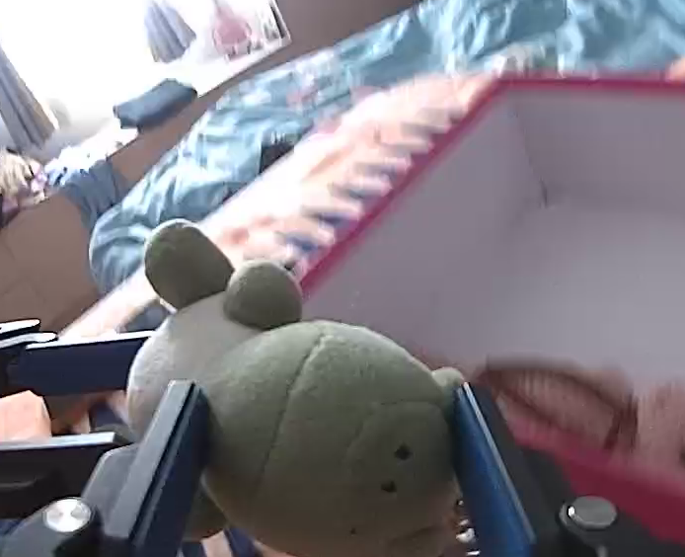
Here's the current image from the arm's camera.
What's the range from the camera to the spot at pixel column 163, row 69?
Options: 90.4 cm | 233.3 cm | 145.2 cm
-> 233.3 cm
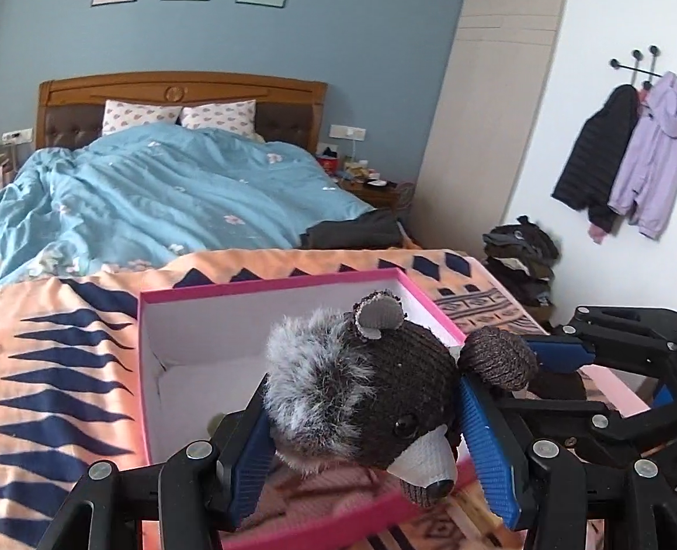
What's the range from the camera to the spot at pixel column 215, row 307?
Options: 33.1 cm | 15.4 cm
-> 33.1 cm
